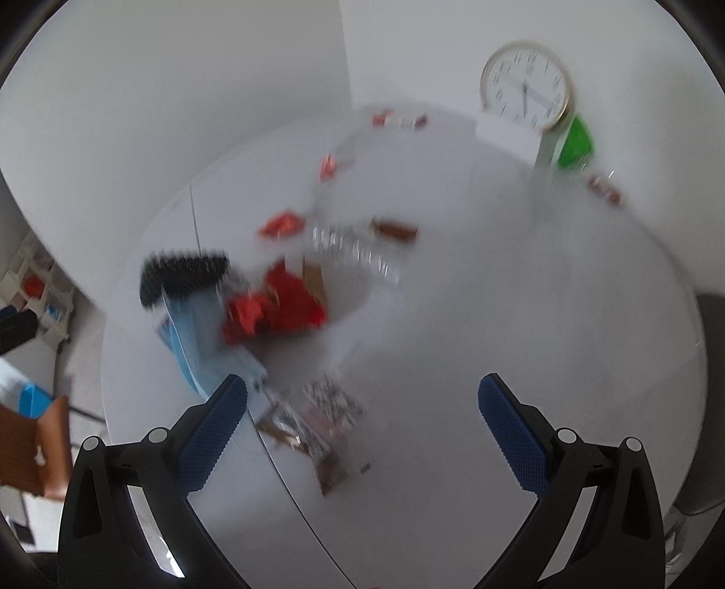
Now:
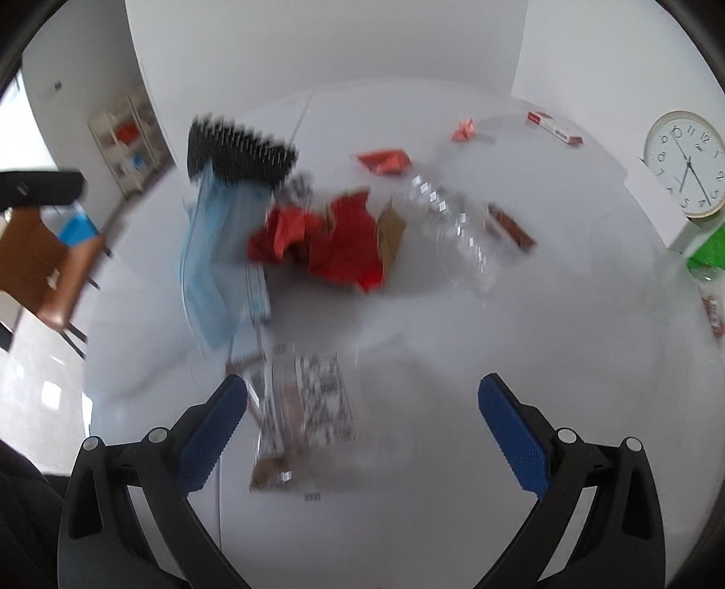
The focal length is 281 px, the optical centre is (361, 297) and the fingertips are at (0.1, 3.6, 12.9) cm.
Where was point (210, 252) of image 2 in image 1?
[198, 354]
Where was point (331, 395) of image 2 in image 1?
[336, 397]
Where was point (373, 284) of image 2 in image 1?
[321, 319]
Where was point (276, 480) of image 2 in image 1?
[336, 472]
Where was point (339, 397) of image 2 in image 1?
[342, 395]
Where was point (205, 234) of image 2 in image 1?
[186, 343]
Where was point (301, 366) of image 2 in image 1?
[308, 392]
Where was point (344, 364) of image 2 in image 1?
[332, 377]
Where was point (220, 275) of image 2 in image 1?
[217, 366]
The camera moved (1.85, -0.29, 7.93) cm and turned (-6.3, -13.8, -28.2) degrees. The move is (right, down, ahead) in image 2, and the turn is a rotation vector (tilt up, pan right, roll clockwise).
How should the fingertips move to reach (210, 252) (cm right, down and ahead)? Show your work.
Match in image 1: (198, 354)
Lens distortion: too large to triangulate
Depth ≈ 20.7 cm
Right of the camera ≈ -12.6 cm
Down from the camera ≈ -3.7 cm
Offset = (right, down, depth) - fingertips = (-12.6, -3.7, 20.7) - (0.1, 3.6, 12.9) = (-12.7, -7.3, 7.8) cm
Would the fingertips close on that exact spot? no
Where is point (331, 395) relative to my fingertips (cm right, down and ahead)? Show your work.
Match in image 1: (336, 397)
Lens distortion: small
Corrected for the turn = (336, 397) rotated by (6.3, 13.8, 28.2) degrees = (366, 357)
Shift in y = 357 - 395 = -38 px
Pixels from centre = 357 - 297 = 60 px
Depth = (focal length × move down - pixels from centre × move ahead) / shift = (281 × (-0.29) - 60 × 7.93) / (-38) = (-81.49 - 475.8) / (-38) = -557.29 / (-38) = 14.7 cm
Right of the camera ≈ -1.7 cm
Down from the camera ≈ 5.4 cm
Offset = (right, down, depth) - fingertips = (-1.7, 5.4, 14.7) - (0.1, 3.6, 12.9) = (-1.8, 1.8, 1.8) cm
Would the fingertips close on that exact spot? no
